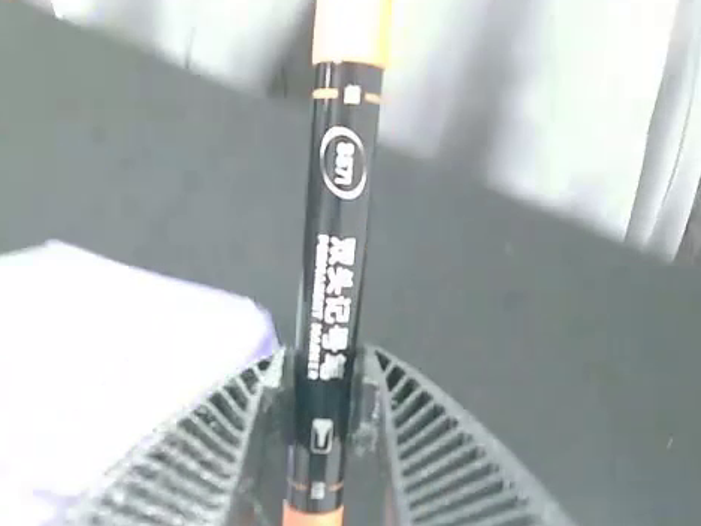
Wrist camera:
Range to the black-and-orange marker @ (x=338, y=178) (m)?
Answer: 0.127 metres.
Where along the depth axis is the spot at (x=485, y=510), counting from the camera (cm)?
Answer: Maybe 9.2 centimetres.
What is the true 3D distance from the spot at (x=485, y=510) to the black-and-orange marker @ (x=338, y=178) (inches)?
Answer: Estimated: 2.5 inches.
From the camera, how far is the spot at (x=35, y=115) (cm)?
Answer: Close to 48.9 centimetres.
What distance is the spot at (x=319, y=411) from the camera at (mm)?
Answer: The depth is 135 millimetres.
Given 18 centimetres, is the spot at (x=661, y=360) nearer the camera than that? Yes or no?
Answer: No
